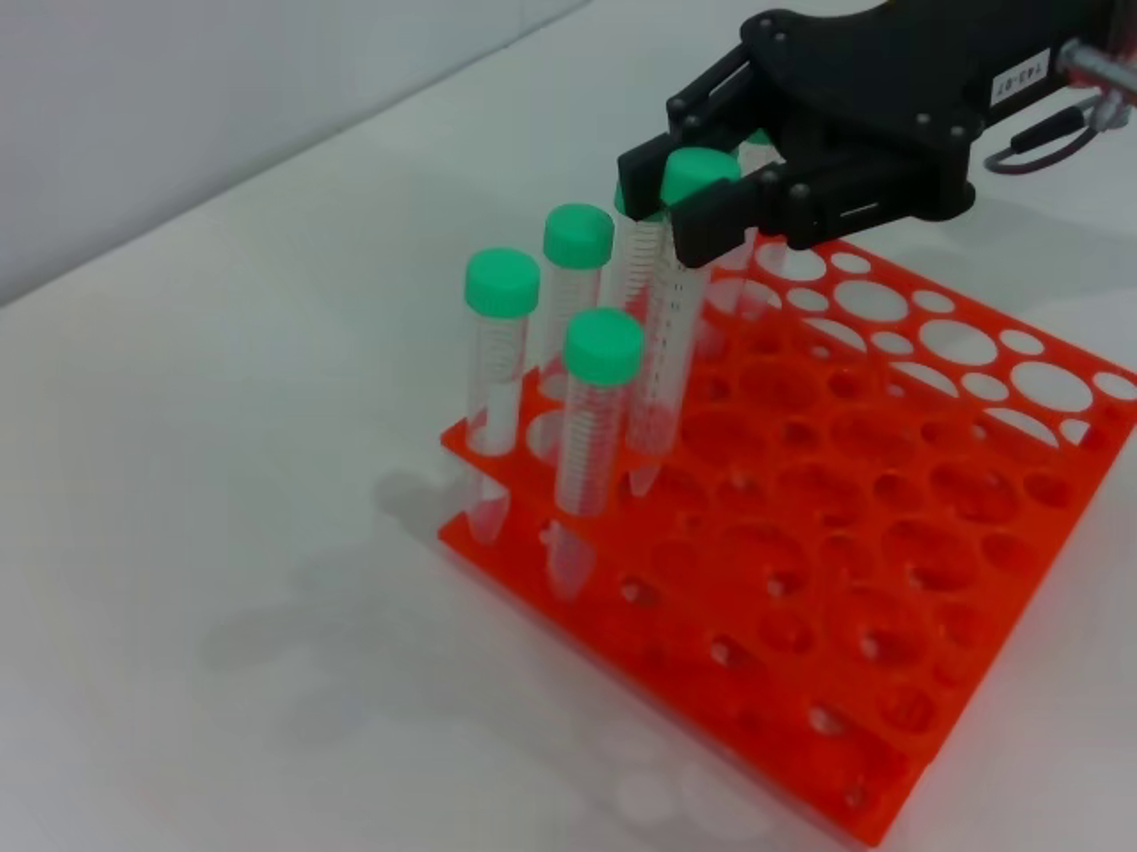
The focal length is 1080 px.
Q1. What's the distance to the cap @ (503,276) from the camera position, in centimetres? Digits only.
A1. 29.0

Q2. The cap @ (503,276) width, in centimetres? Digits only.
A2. 2.0

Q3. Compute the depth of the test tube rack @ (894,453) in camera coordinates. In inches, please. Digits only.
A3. 14.7

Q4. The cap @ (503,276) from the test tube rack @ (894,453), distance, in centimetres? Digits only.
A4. 16.2

